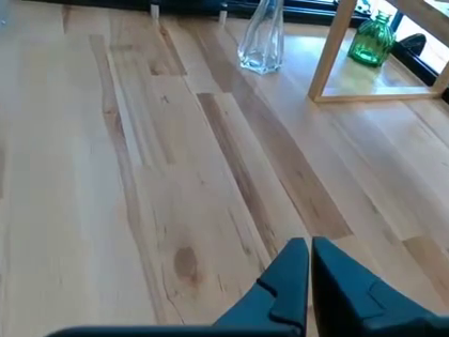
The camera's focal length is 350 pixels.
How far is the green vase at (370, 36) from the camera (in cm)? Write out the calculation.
Real size ≈ 6.5 cm
Endpoints: (357, 30), (391, 47)
Size in pixels = sqrt((391 - 357)^2 + (47 - 30)^2) = 38 px
Distance from the camera = focal length * real size / size in pixels = 350 * 6.5 / 38 = 59.9 cm
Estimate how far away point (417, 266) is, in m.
0.313
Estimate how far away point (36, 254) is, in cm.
23.6
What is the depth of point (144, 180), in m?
0.303
